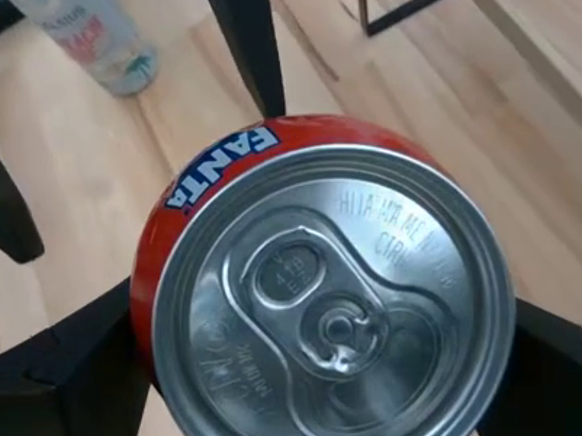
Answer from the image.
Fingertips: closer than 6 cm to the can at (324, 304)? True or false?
True
